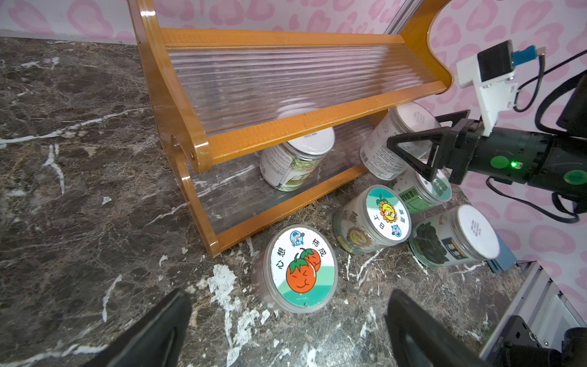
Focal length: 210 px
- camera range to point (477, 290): 40.9 centimeters
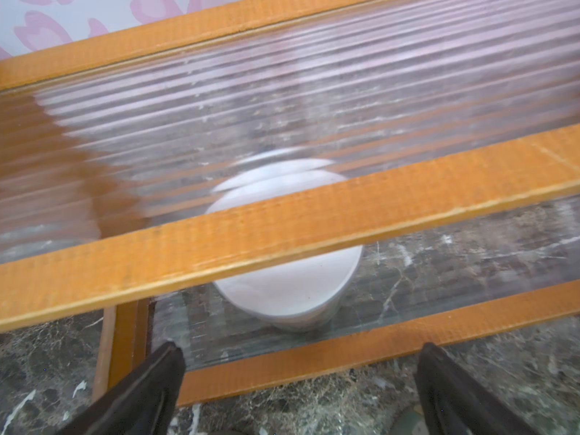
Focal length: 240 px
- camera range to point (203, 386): 18.4 centimeters
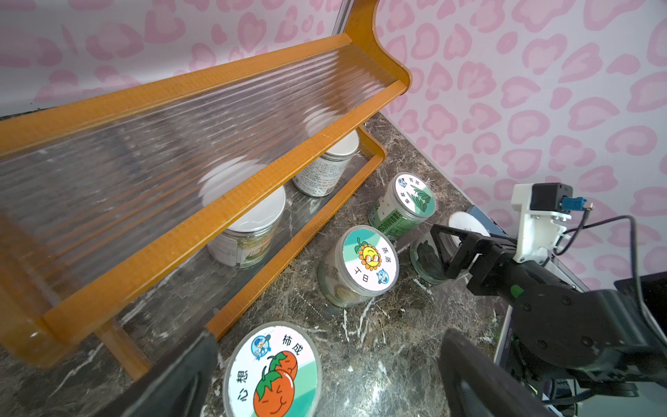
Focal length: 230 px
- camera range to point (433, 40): 56.6 centimeters
